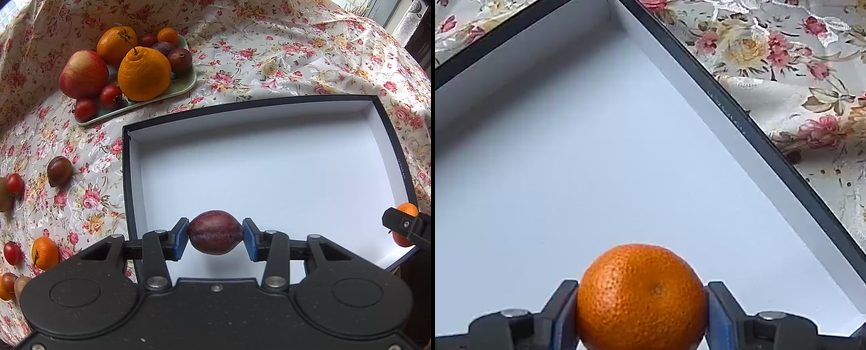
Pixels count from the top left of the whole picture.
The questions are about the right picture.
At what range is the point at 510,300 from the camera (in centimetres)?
22.6

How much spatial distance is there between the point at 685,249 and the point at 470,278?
0.106 metres

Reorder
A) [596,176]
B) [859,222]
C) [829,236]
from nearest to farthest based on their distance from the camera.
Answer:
[829,236], [859,222], [596,176]

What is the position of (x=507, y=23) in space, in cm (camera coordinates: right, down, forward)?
(-7.2, -7.6, 23.7)

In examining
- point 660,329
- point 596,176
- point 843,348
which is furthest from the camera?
point 596,176

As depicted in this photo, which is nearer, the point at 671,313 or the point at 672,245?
the point at 671,313

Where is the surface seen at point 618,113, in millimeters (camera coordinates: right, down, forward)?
(-16, -31, 255)

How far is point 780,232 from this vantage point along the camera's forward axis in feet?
0.729

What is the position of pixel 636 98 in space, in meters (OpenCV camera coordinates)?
(-0.007, -0.039, 0.257)

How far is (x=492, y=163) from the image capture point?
0.833ft

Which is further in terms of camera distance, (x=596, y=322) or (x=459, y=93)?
(x=459, y=93)

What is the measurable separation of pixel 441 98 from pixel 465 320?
0.377 ft

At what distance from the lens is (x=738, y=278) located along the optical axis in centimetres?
21.7

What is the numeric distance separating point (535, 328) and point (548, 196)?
0.148 meters

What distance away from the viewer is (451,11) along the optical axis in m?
0.307

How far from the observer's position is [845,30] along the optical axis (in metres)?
0.264

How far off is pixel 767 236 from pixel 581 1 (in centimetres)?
15.3

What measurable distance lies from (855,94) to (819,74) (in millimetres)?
22

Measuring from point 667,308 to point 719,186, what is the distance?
0.121m

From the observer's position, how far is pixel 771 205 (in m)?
0.227

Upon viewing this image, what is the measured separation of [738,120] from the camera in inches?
8.17

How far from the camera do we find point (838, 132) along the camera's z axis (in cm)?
22.5

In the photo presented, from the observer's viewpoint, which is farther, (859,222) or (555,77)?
(555,77)
